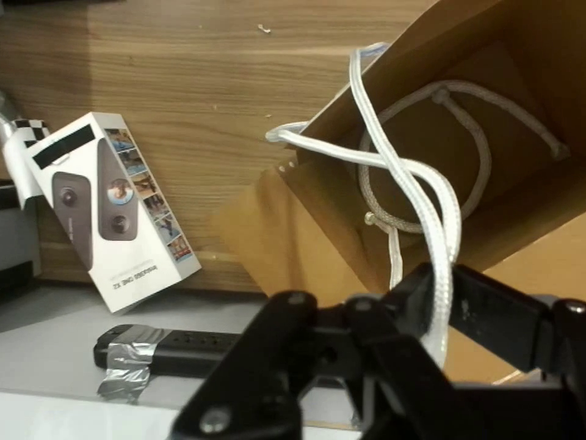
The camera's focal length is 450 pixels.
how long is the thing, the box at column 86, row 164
~22.6 centimeters

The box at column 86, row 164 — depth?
~54.4 centimeters

